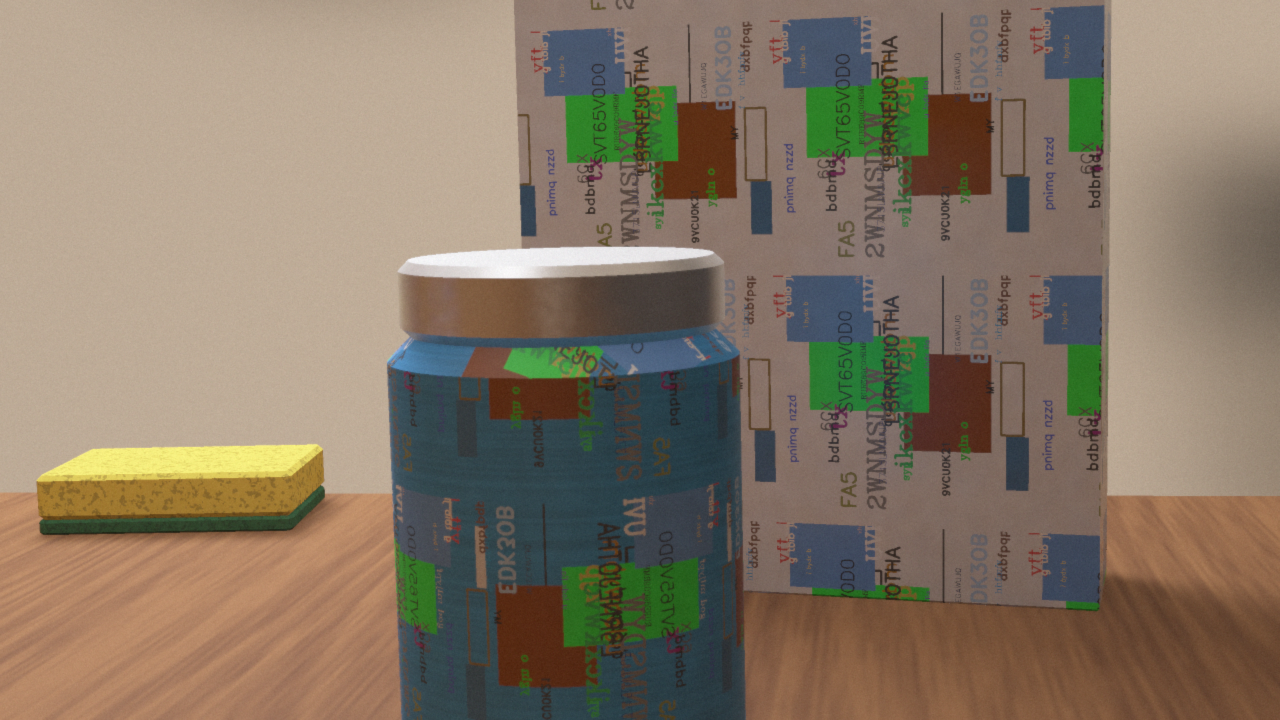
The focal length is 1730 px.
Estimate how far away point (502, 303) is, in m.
0.316
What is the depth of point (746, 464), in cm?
57.5
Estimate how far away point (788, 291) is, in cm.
56.4
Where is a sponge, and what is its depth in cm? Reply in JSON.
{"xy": [182, 490], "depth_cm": 69.3}
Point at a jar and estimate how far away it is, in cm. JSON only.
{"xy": [567, 487], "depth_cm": 31.6}
